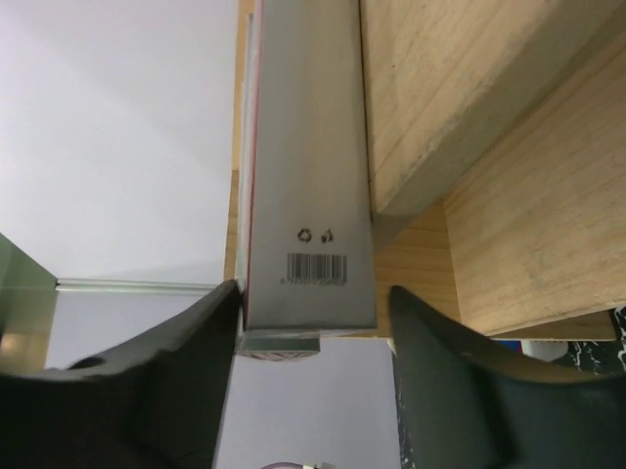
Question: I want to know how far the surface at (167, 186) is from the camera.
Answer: ~59.0cm.

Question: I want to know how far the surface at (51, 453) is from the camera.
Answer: ~5.1cm.

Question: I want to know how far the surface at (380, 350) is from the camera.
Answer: ~117.9cm.

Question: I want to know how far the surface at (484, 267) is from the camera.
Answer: ~39.9cm.

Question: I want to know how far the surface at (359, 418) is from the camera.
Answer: ~109.6cm.

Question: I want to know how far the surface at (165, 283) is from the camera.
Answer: ~107.8cm.

